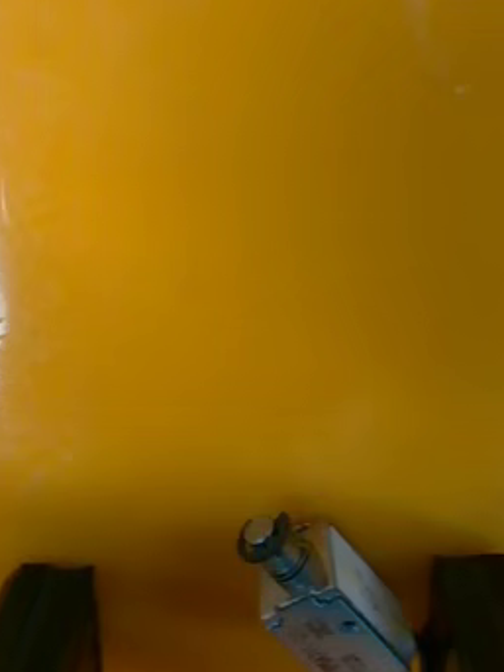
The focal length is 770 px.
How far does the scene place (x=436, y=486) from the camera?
9.5cm

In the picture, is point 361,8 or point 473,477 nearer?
point 361,8

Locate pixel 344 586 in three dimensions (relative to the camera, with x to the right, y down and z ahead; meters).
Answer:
(0.011, 0.029, 0.095)

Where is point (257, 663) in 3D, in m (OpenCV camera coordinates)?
(0.001, 0.045, 0.114)

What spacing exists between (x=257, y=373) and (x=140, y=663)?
5.3cm

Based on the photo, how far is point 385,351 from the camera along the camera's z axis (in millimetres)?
84

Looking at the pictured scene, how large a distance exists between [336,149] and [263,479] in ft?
0.138

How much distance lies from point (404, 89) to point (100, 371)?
44 millimetres

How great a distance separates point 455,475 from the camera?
94 millimetres

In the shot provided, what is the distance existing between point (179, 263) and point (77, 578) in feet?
0.152

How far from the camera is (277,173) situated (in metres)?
0.072

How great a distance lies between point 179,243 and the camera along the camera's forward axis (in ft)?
0.252

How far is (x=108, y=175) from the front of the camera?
73 mm

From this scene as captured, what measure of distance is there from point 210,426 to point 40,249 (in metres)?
0.028

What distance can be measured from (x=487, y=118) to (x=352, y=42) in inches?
0.58

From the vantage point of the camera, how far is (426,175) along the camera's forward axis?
0.072 metres

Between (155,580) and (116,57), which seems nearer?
(116,57)

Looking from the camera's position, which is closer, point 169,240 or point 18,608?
point 169,240

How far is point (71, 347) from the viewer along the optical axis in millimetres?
84

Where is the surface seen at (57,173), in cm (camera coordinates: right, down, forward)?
(-1.9, -1.6, 7.3)

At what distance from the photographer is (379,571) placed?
0.341 feet
